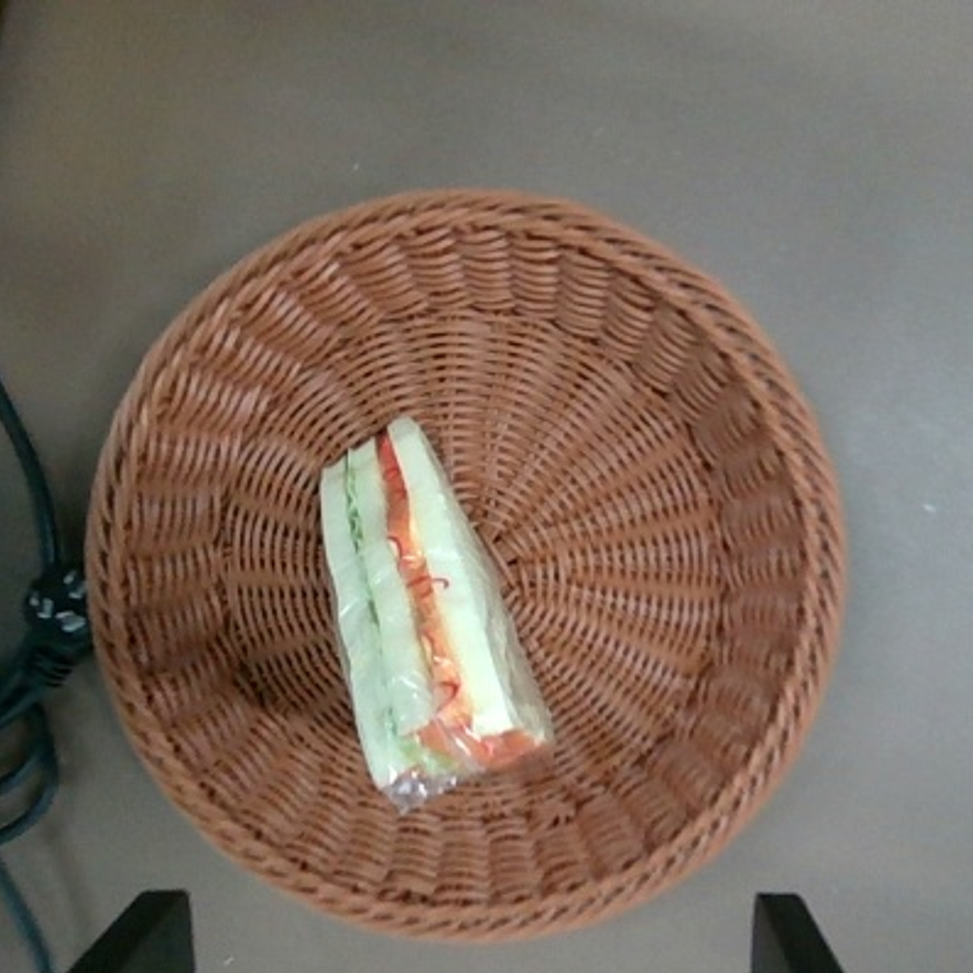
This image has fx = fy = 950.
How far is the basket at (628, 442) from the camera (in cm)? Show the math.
True span: about 28.9 cm
Opposite edges: (89, 566), (841, 566)
Apparent span = 841 - 89 = 752 px
Distance = focal length * true span / apparent span = 950 * 28.9 / 752 = 36.5 cm
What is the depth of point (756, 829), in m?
0.438
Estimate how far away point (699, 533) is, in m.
0.404
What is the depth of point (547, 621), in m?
0.406
